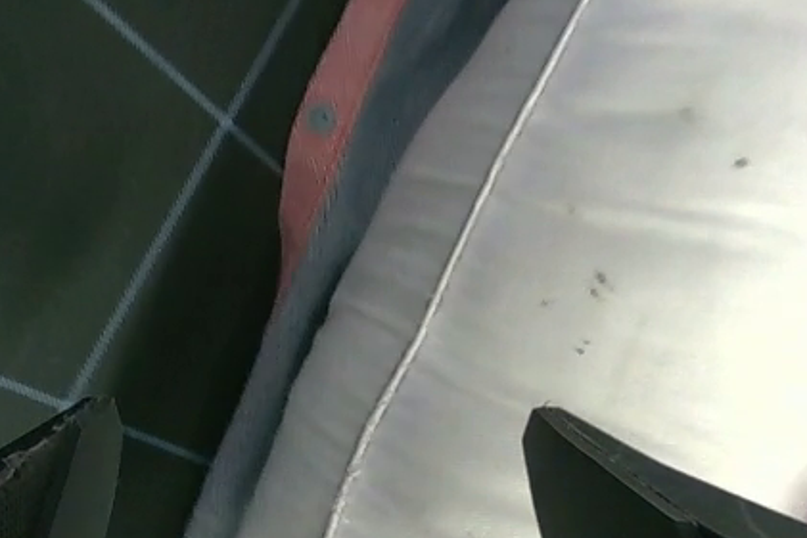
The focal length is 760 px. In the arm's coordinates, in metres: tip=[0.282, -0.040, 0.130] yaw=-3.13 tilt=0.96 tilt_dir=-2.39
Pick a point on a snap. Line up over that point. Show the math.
Snap: at (321, 117)
Going straight down, the gripper lands at: (43, 306)
Error right in the picture ≈ 0.108 m
Error up in the picture ≈ 0.053 m
Picture right, in the arm's axes = (cos(yaw), sin(yaw)) = (cos(-3.13), sin(-3.13)) = (-1.000, -0.012)
Picture up, in the arm's axes = (-sin(yaw), cos(yaw)) = (0.012, -1.000)
Move = error right * picture right + error up * picture up = 0.108 * (-1.000, -0.012) + 0.053 * (0.012, -1.000) = (-0.107, -0.054) m
Goal = tip + move = (0.282, -0.040) + (-0.107, -0.054) = (0.175, -0.094) m
Length of the move = sqrt((-0.107)^2 + (-0.054)^2) = 0.120 m
Lined up before the move (within 0.02 m)? 0.120 >= 0.02, so no
